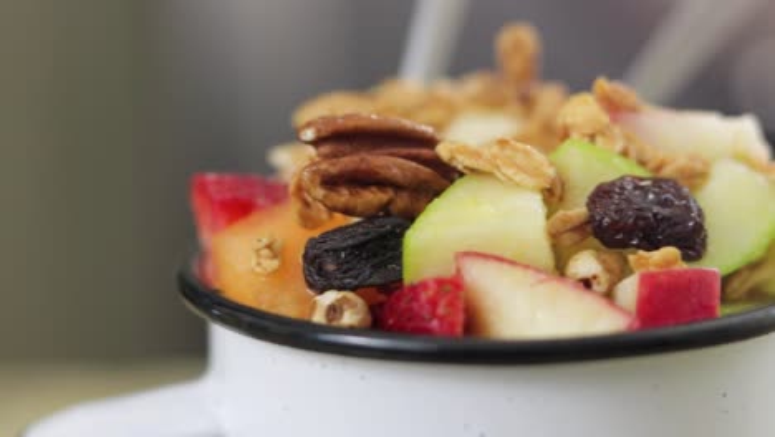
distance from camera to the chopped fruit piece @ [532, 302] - 0.206 m
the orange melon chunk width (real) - 0.015 m
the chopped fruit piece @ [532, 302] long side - 0.022 m
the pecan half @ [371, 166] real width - 0.015 m
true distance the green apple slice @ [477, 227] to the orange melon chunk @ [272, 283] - 0.031 m
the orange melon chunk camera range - 0.227 m
